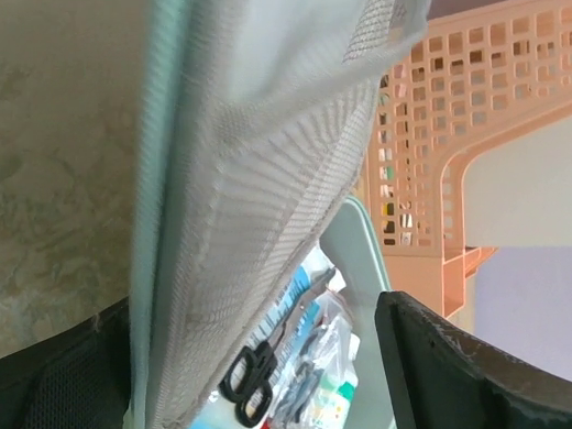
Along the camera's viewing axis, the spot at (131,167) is 29.3 centimetres out.
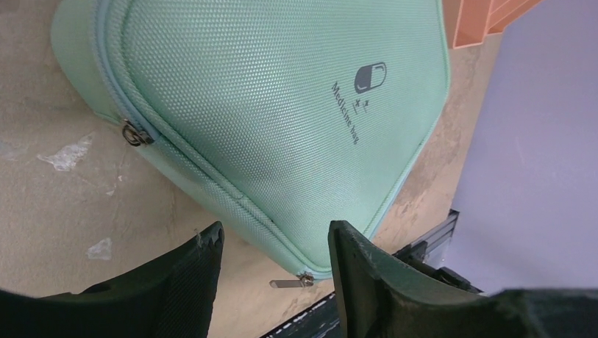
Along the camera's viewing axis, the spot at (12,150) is 16.5 centimetres out.
